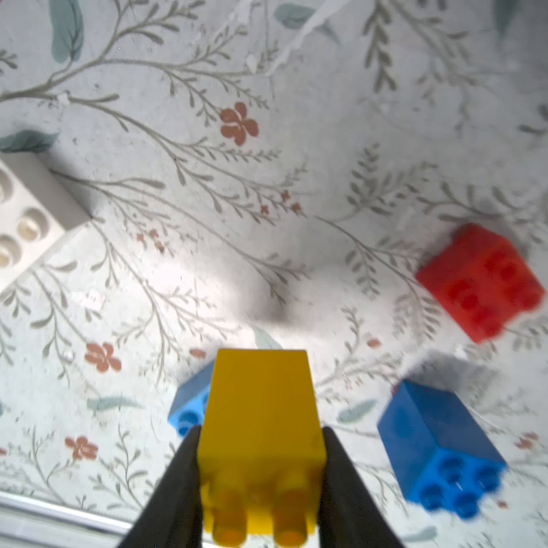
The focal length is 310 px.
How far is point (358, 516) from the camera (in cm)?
6.2
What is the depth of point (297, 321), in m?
0.15
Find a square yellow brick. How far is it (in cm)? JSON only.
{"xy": [262, 427], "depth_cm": 8.1}
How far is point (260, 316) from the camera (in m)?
0.15
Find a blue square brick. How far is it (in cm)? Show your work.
Location: (439, 446)
Edges: (397, 479), (476, 421)
Size in pixels = sqrt((476 - 397)^2 + (479 - 421)^2) = 98 px
Physical size ≈ 4.4 cm
Depth = focal length * physical size / size in pixels = 310 * 4.4 / 98 = 13.9 cm
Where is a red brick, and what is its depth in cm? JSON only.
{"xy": [481, 283], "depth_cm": 11.9}
